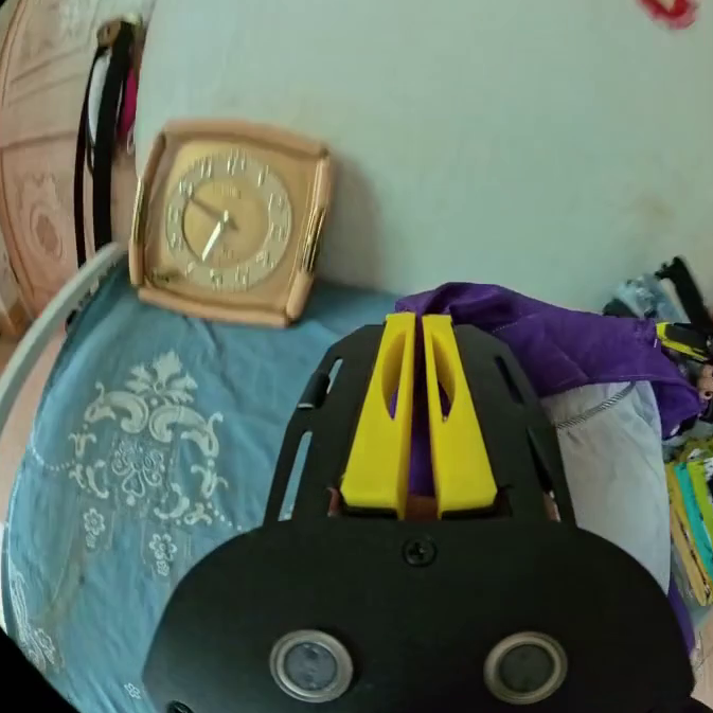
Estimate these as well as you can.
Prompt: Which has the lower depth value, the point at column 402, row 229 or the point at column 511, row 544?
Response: the point at column 511, row 544

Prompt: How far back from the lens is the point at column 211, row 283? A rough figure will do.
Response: roughly 26 in

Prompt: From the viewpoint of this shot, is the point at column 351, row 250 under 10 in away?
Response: no

